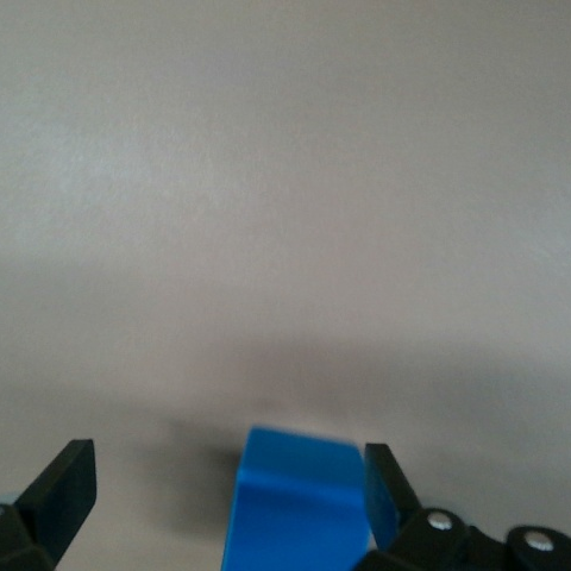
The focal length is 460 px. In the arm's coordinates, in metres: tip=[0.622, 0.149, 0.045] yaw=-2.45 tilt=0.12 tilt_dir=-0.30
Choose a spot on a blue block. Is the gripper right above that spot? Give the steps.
Blue block: at (299, 499)
Spot straight below the gripper: (247, 416)
Error right in the image ≈ 0.023 m
Error up in the image ≈ -0.016 m
Image right, in the arm's axes = (cos(yaw), sin(yaw)) = (cos(-2.45), sin(-2.45)) = (-0.770, -0.638)
Image up, in the arm's axes = (-sin(yaw), cos(yaw)) = (0.638, -0.770)
Move = error right × image right + error up × image up = 0.023 × (-0.770, -0.638) + (-0.016) × (0.638, -0.770) = (-0.028, -0.002) m
Target = tip + move = (0.622, 0.149) + (-0.028, -0.002) = (0.594, 0.147) m
Distance to move = √((-0.028)² + (-0.002)²) = 0.028 m
Lined up (within 0.02 m)? 0.028 ≥ 0.02, so no
